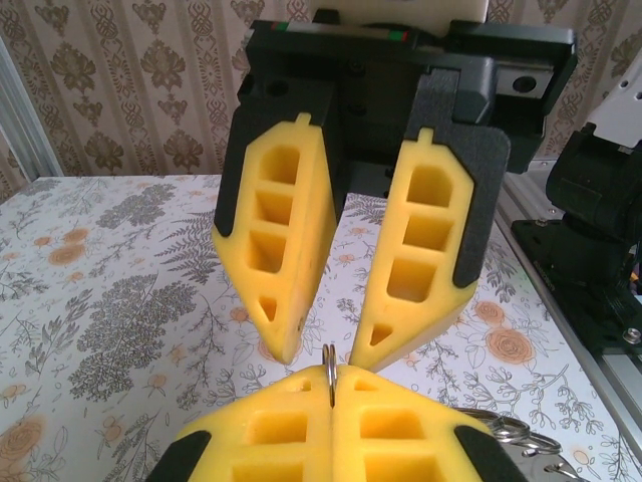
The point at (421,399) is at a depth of 0.073 metres.
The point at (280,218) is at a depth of 0.114 metres.
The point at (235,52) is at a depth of 0.582 metres.
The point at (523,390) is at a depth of 0.307 metres.
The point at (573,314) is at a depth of 0.360 metres.
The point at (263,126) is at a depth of 0.109 metres.
